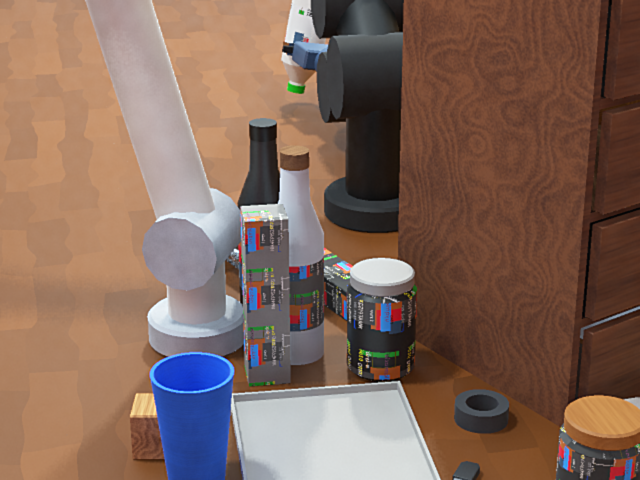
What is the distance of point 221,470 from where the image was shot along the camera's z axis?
1198mm

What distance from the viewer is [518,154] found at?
1257 millimetres

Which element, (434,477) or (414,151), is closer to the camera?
(434,477)

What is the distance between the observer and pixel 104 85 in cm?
236.4

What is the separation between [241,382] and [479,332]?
0.825ft

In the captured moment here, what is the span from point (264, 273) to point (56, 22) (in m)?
1.620

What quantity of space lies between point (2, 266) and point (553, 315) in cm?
72.5

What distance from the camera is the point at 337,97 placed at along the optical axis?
1709mm

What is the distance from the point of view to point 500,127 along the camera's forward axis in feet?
4.163

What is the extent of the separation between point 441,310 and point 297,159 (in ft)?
0.755

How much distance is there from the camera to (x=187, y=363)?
1.207m

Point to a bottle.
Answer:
(303, 258)

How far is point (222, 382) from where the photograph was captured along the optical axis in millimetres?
1200

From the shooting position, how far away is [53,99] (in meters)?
2.288

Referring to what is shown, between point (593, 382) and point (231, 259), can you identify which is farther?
point (231, 259)

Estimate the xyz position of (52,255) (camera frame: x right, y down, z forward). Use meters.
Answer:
(-0.338, 0.020, 1.680)

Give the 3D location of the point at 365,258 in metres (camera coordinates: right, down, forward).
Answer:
(0.057, 0.023, 1.670)

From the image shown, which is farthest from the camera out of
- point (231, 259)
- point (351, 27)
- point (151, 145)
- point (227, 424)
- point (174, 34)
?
point (174, 34)
